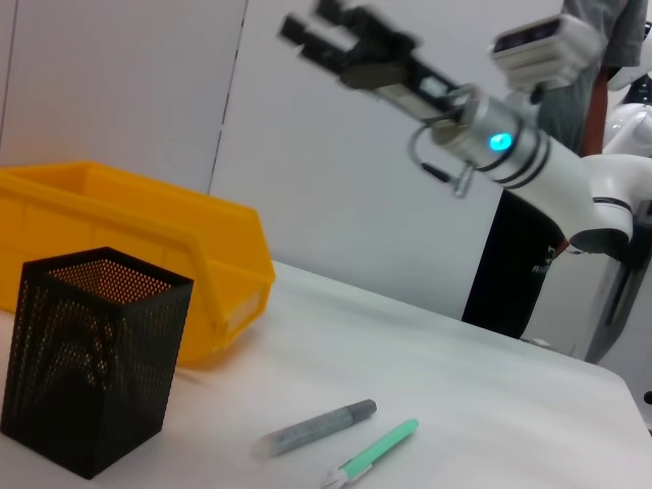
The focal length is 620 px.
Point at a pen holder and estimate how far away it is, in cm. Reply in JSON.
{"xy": [100, 313], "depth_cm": 33.6}
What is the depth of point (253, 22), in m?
0.847
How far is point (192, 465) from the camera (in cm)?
39.6
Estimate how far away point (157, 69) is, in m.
0.695
